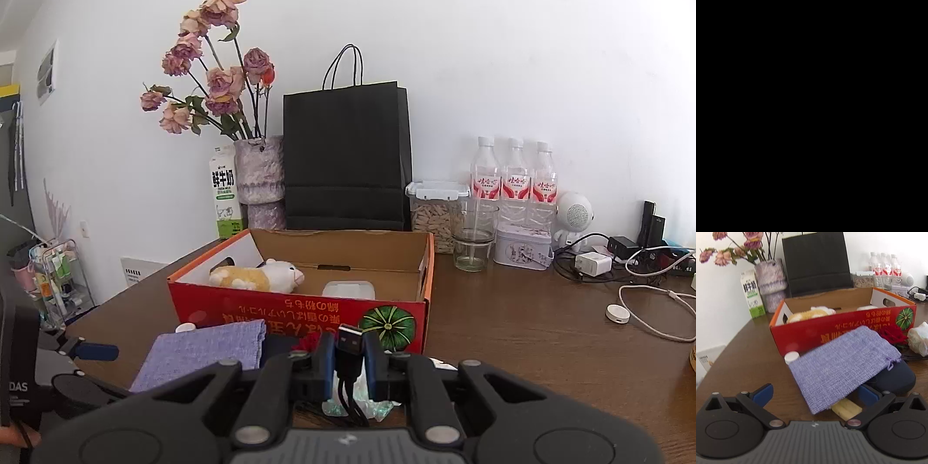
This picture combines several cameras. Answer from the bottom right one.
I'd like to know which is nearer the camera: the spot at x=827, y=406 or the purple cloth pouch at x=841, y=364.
the spot at x=827, y=406
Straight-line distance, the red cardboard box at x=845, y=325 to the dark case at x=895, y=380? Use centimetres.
about 13.8 cm
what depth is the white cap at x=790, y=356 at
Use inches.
about 9.8 in
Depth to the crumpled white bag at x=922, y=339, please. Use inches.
about 6.4 in
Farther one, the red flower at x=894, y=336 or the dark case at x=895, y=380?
the red flower
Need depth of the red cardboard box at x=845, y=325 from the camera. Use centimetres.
about 24.0 cm
